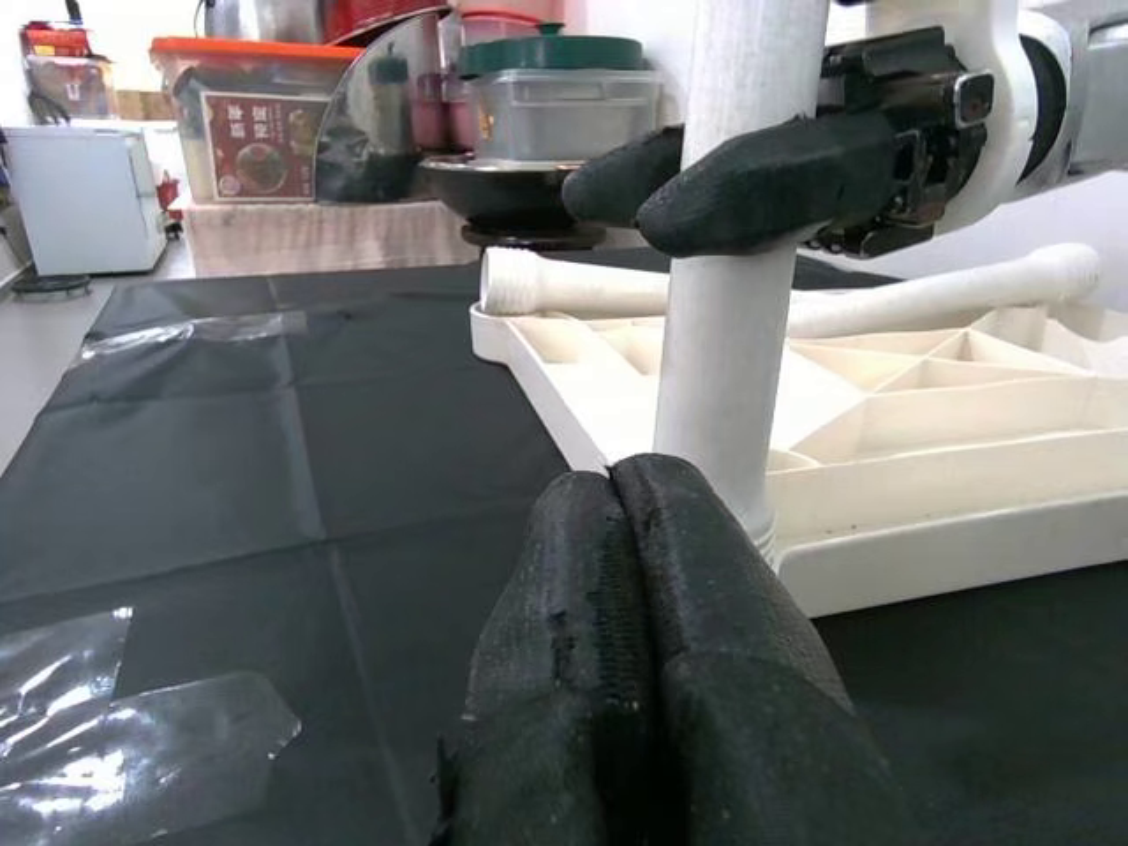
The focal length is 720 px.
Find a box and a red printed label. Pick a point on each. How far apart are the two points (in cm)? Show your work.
Box: at (249, 97), depth ~ 113.2 cm
Red printed label: at (259, 133), depth ~ 115.4 cm
Offset across the image ~ 4.8 cm
Depth offset = 115.4 - 113.2 = 2.2 cm
Total distance = sqrt(offset across the image**2 + depth offset**2) = sqrt(4.8**2 + 2.2**2) = 5.3 cm
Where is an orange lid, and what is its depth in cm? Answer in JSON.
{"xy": [224, 48], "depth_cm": 110.4}
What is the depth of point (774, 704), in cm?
5.8
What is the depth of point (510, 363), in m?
0.49
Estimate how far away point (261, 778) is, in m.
0.20
